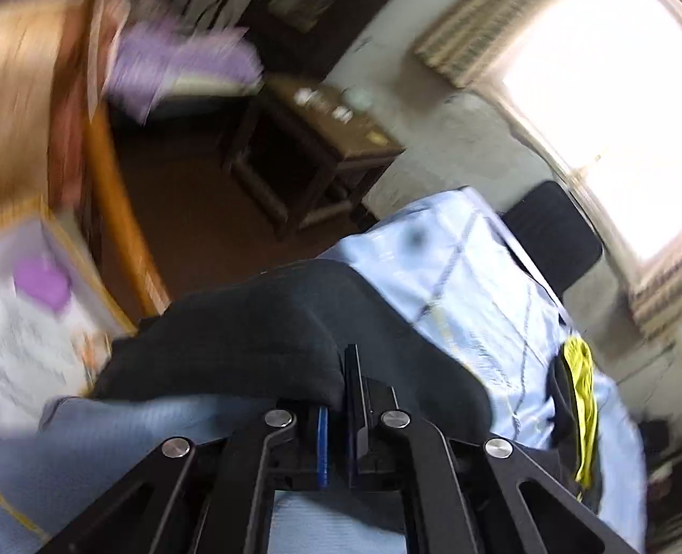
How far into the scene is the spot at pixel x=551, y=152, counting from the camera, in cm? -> Its depth is about 103.3 cm.
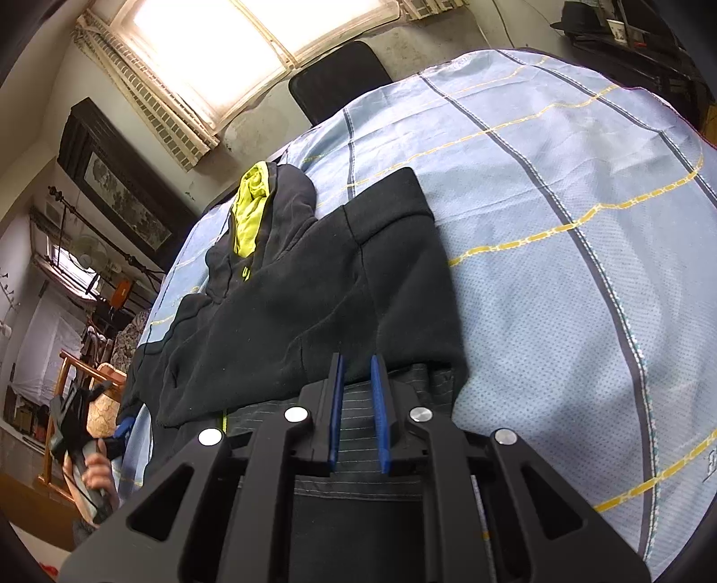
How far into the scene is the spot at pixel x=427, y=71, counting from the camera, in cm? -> Its depth is about 39.0 cm.
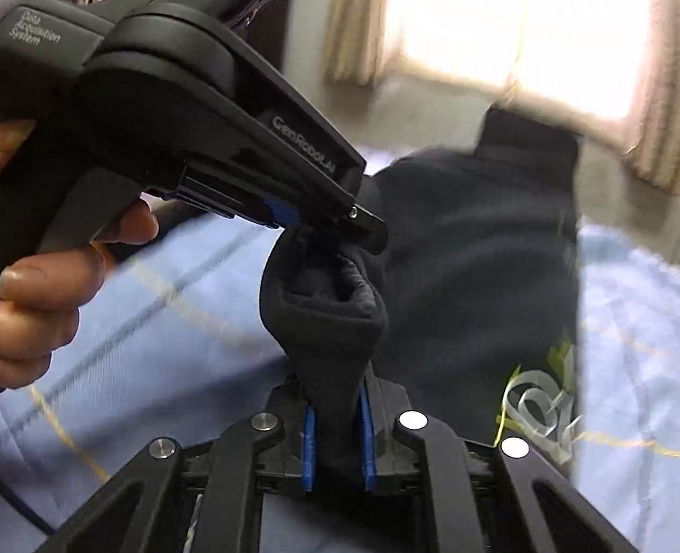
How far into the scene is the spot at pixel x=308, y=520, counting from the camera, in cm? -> Its depth is about 14.5 cm.
